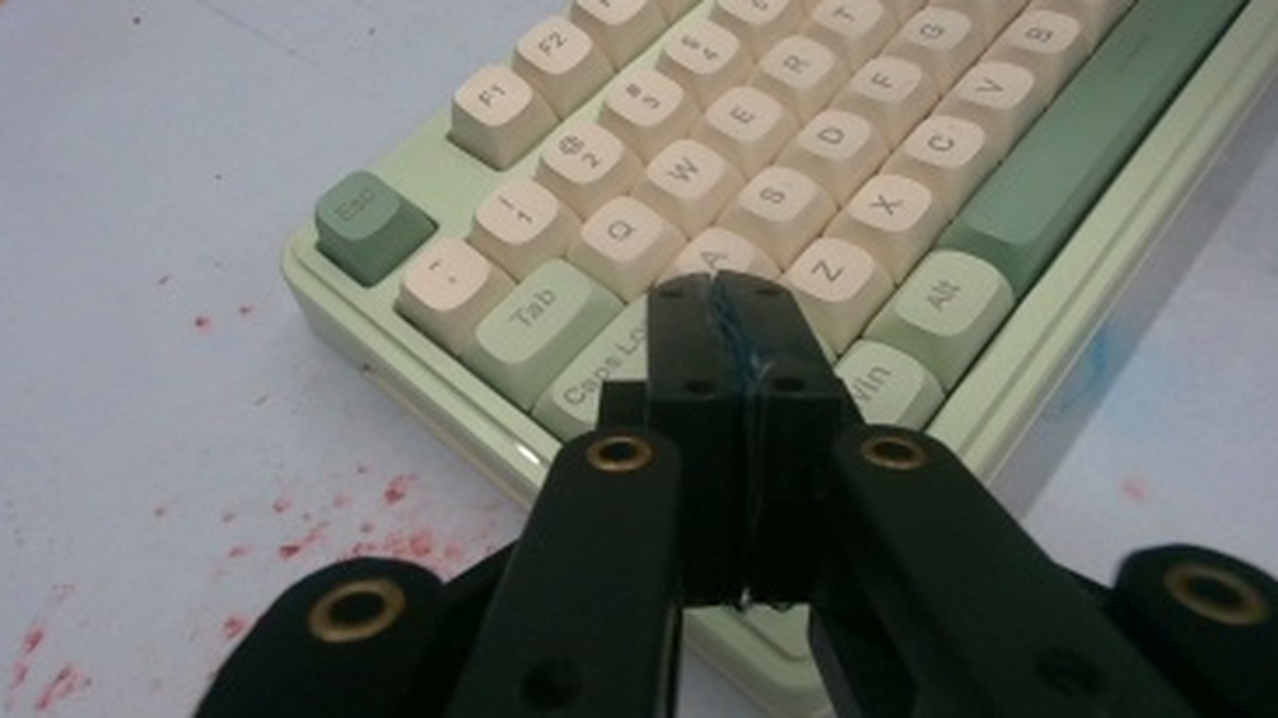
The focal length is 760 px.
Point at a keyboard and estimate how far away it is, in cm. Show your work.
Pixel: (915, 141)
Opposite edges: (292, 234), (1153, 234)
Apparent span = 1153 - 292 = 861 px
Physical span ≈ 17.3 cm
Distance from the camera = focal length · physical span / apparent span = 760 · 17.3 / 861 = 15.3 cm
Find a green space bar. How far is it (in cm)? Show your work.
Pixel: (1013, 222)
Opposite edges: (1072, 83), (1139, 139)
Apparent span = √((1139 - 1072)² + (139 - 83)²) = 87 px
Physical span ≈ 1.7 cm
Distance from the camera = focal length · physical span / apparent span = 760 · 1.7 / 87 = 14.9 cm
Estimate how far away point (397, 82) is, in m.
0.236
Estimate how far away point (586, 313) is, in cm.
13.8
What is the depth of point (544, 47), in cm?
16.8
